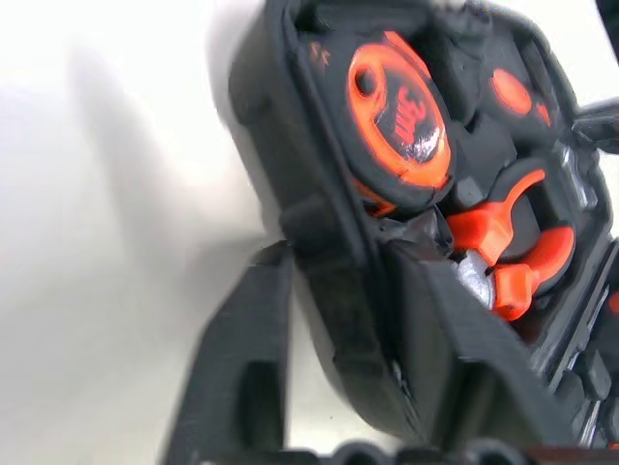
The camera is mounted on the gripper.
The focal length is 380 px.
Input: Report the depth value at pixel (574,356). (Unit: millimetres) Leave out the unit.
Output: 137
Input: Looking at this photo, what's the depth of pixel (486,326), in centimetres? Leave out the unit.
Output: 6.4
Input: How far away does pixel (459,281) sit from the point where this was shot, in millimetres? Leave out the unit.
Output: 74
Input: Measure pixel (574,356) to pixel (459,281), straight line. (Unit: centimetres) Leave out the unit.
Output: 9.8
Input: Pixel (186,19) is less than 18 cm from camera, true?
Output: yes
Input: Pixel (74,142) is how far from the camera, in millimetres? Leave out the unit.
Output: 85
